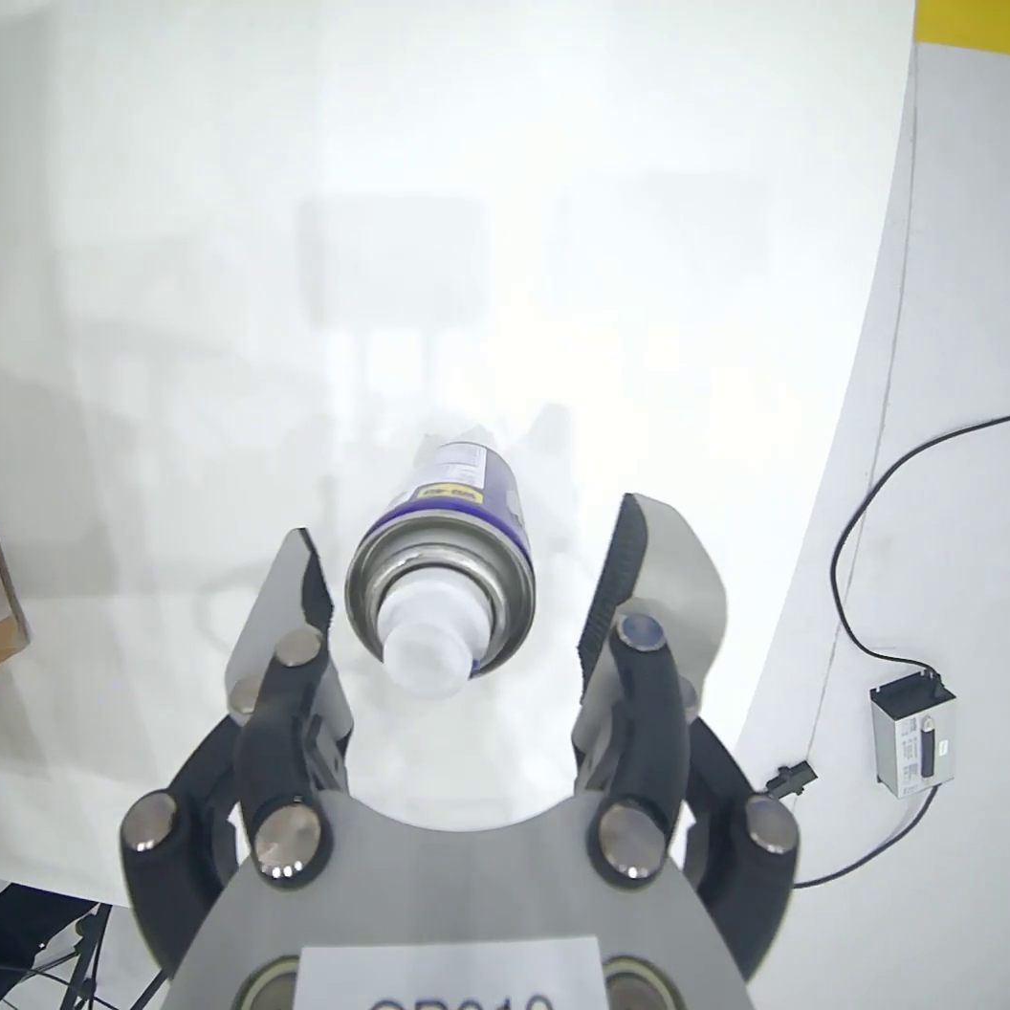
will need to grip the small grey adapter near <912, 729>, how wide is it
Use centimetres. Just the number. 14.1
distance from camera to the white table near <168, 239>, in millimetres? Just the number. 162
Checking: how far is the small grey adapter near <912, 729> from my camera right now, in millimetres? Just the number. 785
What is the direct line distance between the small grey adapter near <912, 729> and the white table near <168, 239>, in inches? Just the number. 47.6
